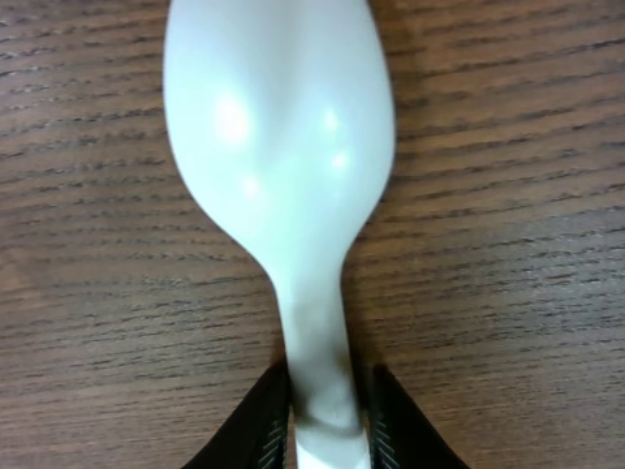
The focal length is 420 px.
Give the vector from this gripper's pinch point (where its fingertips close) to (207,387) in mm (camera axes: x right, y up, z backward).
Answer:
(-27, -1, -3)

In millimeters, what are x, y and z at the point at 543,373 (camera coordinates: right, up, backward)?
(51, -31, -92)

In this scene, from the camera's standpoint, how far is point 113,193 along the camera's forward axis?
0.078 metres

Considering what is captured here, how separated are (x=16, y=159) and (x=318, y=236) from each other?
0.055 m

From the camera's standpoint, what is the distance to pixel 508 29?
0.063m

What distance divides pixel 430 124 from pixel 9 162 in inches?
2.91

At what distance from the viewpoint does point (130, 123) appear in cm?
7.2

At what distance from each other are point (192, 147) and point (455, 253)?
0.167 feet

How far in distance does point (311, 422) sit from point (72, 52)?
8.1 centimetres

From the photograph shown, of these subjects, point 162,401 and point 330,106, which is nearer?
point 330,106

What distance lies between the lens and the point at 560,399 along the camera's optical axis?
0.095 m

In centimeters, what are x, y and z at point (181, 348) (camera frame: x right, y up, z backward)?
(-2.8, -2.5, -9.3)

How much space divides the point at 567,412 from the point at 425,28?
0.298ft

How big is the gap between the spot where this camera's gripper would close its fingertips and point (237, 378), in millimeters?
20

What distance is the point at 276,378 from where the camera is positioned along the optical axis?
8.6 cm

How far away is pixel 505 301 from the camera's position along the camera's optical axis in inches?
3.30

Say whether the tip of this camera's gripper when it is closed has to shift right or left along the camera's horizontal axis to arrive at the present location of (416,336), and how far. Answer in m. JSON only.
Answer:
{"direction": "right", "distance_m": 0.019}

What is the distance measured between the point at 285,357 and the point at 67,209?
0.172 feet

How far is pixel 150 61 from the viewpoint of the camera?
6.8 centimetres

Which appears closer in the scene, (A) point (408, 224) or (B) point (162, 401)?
(A) point (408, 224)

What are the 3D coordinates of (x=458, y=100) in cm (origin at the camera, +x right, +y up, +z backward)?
(2.4, 2.2, -6.8)

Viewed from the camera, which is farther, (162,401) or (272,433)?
(162,401)

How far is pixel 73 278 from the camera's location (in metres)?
0.086

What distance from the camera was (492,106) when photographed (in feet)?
0.222
